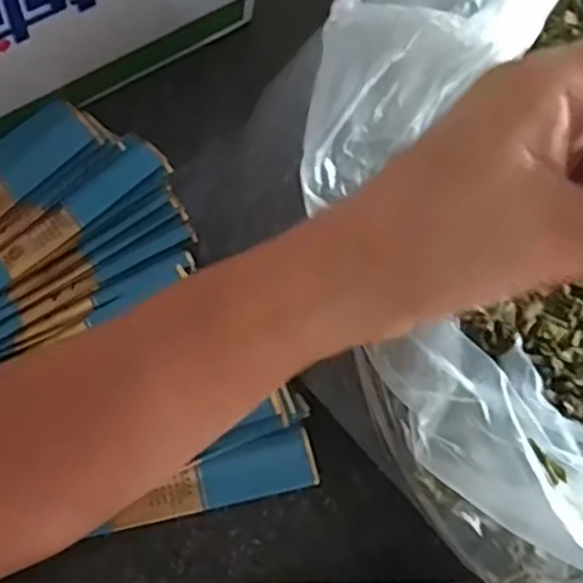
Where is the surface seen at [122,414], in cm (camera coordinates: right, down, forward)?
(-6.0, 4.3, 22.9)

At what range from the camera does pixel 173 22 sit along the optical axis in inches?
16.66

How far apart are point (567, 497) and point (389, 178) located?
0.120 metres

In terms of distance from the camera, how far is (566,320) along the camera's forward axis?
28.2 centimetres

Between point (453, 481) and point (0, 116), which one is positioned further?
point (0, 116)

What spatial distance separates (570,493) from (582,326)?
0.075 m

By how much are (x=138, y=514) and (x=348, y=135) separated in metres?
0.210

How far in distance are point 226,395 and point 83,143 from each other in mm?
214

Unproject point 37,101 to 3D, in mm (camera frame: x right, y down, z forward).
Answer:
(-155, -114, 403)

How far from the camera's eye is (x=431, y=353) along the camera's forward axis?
0.276m

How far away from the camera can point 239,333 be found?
0.724ft

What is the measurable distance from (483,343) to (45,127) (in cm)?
27.9

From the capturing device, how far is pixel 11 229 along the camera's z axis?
0.373 metres

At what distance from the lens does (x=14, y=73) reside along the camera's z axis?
1.228 ft

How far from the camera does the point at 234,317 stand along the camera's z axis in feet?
0.713

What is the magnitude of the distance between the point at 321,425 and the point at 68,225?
17.9 cm

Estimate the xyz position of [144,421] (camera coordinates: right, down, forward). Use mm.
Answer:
(-53, 46, 233)

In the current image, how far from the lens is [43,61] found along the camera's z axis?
15.04 inches

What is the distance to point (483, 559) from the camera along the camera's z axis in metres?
0.256
